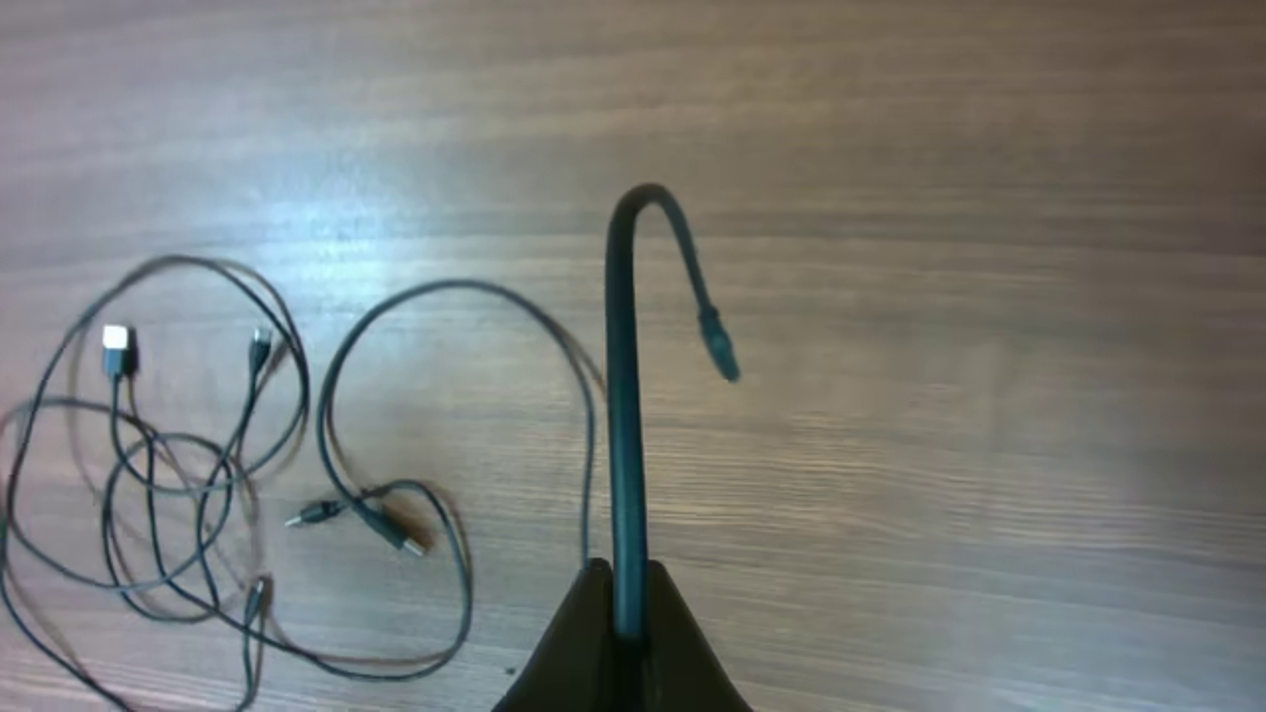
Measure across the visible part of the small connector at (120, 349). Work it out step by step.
Actual size ≈ 3.3 cm
Endpoints: (120, 325), (120, 378)
Apparent size = 378 - 325 = 53 px
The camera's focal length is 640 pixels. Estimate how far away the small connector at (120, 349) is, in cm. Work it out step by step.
Depth = focal length * actual size / apparent size = 640 * 3.3 / 53 = 39.8 cm
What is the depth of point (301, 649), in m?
0.392
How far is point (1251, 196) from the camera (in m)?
0.289
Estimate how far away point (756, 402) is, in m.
0.334
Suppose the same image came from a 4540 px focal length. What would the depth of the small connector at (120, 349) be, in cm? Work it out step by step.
Depth = focal length * actual size / apparent size = 4540 * 3.3 / 53 = 282.7 cm
